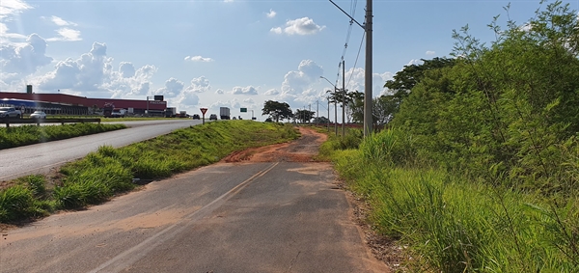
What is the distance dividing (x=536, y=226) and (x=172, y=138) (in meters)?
24.9

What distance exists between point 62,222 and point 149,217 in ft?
5.96

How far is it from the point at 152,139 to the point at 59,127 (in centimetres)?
761

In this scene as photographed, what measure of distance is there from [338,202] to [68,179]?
807cm

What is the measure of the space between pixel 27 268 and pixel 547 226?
6.50m

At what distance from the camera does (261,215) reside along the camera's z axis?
956 centimetres

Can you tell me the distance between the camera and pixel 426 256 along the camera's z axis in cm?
552

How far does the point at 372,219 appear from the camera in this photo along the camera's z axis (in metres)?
8.48

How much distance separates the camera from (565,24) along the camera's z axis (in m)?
8.92

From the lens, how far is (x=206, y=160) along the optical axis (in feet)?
79.6

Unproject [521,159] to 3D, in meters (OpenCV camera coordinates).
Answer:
(4.20, 0.42, 7.89)

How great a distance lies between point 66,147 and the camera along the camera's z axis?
2227 centimetres

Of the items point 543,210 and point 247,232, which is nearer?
point 543,210

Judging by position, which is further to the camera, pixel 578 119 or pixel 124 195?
pixel 124 195

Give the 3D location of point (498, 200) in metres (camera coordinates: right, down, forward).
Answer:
(2.90, 0.88, 6.06)

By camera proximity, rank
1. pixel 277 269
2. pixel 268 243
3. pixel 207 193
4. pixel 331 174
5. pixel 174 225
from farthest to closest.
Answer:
pixel 331 174, pixel 207 193, pixel 174 225, pixel 268 243, pixel 277 269

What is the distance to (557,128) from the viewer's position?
7.67m

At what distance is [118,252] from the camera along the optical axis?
679 centimetres

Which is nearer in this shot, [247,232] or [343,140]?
[247,232]

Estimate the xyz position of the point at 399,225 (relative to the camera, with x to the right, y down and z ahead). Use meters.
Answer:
(1.85, 1.49, 7.30)

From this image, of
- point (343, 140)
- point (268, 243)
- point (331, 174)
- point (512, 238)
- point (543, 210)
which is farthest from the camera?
point (343, 140)

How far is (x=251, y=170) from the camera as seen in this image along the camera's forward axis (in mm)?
19938

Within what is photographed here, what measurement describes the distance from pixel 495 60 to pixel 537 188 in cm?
355
